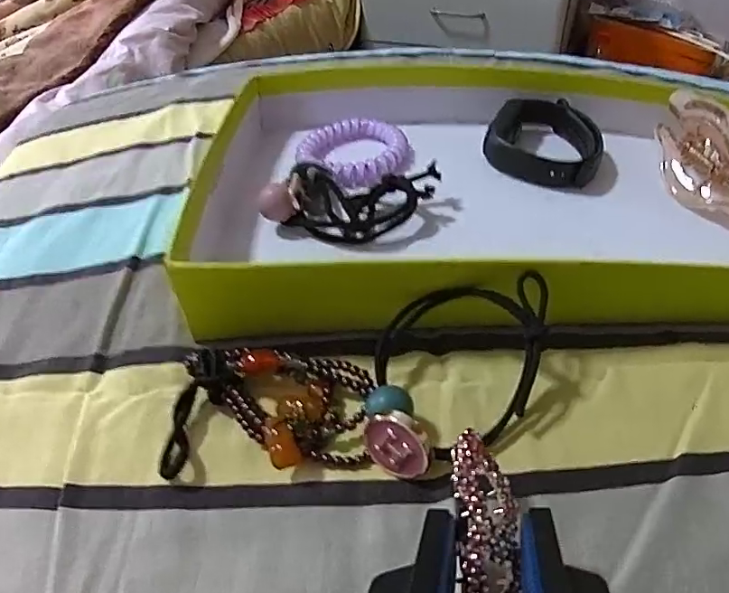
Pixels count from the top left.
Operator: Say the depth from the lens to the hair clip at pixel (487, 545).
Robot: Approx. 11.1 centimetres.
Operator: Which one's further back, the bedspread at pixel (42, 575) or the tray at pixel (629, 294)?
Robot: The tray.
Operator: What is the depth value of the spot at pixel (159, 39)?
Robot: Approx. 61.3 centimetres.
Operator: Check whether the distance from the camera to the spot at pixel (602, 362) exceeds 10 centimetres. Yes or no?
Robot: Yes.
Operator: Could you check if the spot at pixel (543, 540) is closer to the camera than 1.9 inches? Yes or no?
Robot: No.
